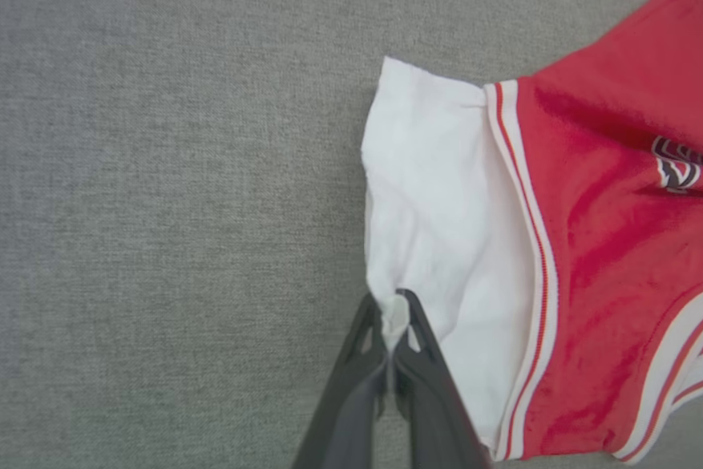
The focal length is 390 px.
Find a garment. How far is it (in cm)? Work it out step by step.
Position in the image: (628, 205)
Opposite edges: (586, 48), (668, 413)
Apparent size = √((668 − 586)² + (413 − 48)²) = 374 px
Actual size ≈ 19.0 cm
Depth = focal length × actual size ÷ apparent size = 390 × 19.0 ÷ 374 = 19.8 cm
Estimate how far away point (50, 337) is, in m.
0.126
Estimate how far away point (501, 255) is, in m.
0.170
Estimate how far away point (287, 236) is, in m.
0.150
